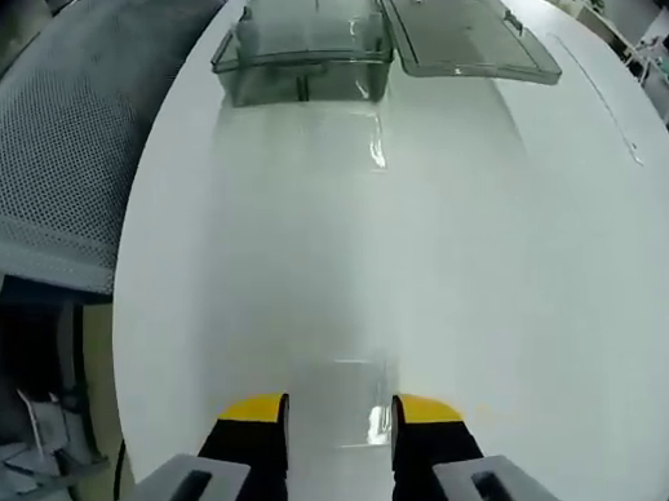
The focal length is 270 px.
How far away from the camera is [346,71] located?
14.7 centimetres

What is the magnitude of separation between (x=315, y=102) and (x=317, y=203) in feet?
0.276

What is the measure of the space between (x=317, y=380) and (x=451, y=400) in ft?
0.252

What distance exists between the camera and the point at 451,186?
0.160 m

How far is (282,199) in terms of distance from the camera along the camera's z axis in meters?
0.157

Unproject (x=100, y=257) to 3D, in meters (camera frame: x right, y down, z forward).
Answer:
(-0.173, 0.001, 0.146)

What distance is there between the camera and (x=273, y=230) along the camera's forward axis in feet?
0.499

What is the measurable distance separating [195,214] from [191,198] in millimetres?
14

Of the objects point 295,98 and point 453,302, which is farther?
point 295,98

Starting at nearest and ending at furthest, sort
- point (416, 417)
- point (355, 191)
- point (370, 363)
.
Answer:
1. point (416, 417)
2. point (370, 363)
3. point (355, 191)

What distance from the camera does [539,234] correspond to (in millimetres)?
152

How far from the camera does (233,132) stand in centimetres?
17.3

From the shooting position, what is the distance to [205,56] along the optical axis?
8.15 inches

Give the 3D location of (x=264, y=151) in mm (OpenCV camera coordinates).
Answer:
(-46, -66, 167)

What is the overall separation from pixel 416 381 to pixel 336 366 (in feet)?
0.146

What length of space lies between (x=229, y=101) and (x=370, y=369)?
8.48 inches

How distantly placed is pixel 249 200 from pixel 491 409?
0.194 metres

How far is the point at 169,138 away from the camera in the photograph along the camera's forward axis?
0.175 metres

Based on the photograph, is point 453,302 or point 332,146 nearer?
point 453,302

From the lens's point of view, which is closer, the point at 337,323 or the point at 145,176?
the point at 337,323

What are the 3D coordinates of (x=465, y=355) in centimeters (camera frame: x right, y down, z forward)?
(7.4, 5.8, 13.2)

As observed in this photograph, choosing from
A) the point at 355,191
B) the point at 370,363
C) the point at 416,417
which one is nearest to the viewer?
the point at 416,417

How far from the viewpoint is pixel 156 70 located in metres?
0.202
